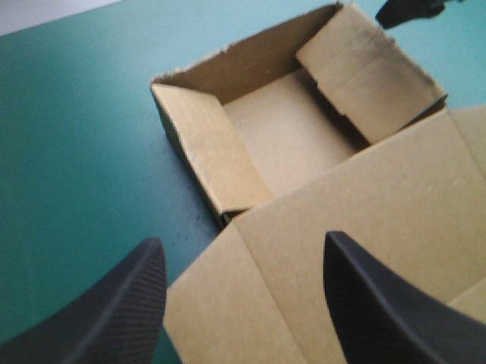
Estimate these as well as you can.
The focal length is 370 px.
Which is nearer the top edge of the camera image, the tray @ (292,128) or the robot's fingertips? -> The tray @ (292,128).
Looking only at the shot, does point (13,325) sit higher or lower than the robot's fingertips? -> Lower.
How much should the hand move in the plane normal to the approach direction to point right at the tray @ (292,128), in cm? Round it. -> Right: 7cm; down: 6cm.
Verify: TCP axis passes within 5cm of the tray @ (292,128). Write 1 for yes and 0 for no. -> 0
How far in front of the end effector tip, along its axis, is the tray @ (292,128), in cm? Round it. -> 39cm.
